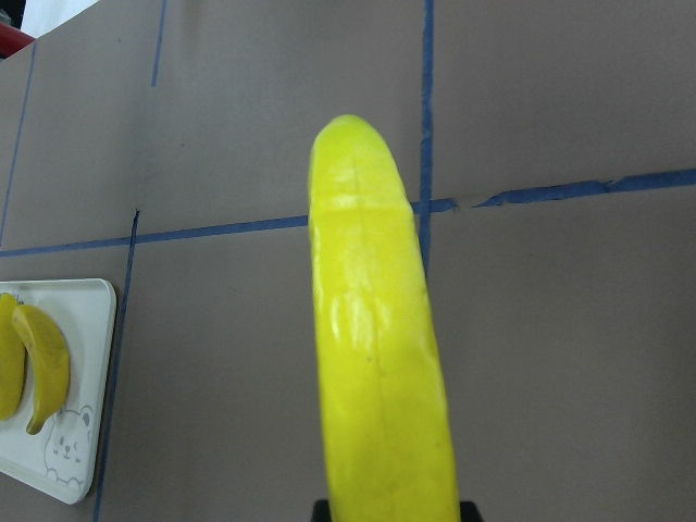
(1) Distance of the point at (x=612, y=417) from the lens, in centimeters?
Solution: approximately 30.2 cm
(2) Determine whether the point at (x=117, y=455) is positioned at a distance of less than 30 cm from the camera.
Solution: no
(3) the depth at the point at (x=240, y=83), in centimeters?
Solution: approximately 55.7 cm
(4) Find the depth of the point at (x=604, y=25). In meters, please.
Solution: approximately 0.344 m
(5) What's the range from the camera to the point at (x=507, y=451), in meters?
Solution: approximately 0.332 m
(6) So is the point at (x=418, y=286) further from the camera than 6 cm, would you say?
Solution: yes
